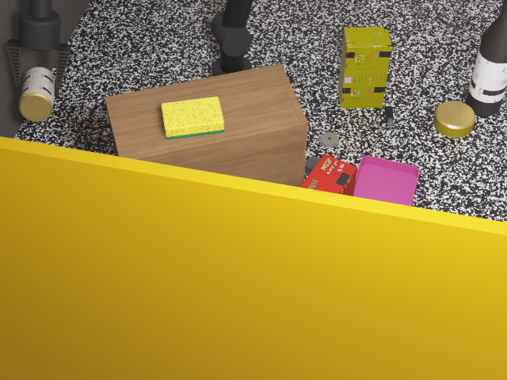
Is the gear at (329,139) nearer to the point the photo was taken from than the sponge at (192,118)? (yes/no) -> no
The tray at (386,180) and the spot at pixel (266,75): distance? (Unit: meters) Answer in a sentence. -> As the crow flies, the tray at (386,180) to the spot at pixel (266,75) is 0.38m.
Please tell me the depth of the tray at (386,180) as seen from the camera. (Unit: meters) Use a full sentence. -> The camera's distance to the tray at (386,180) comes out to 1.74m.
Which is farther from the spot the photo was taken from, the spot at pixel (265,77) or the box at (364,66)? Answer in a sentence. -> Comparing the spot at pixel (265,77) with the box at (364,66), the object at greater depth is the box at (364,66).
Verify: the spot at pixel (266,75) has smaller depth from the camera than the spot at pixel (69,74). (yes/no) -> yes
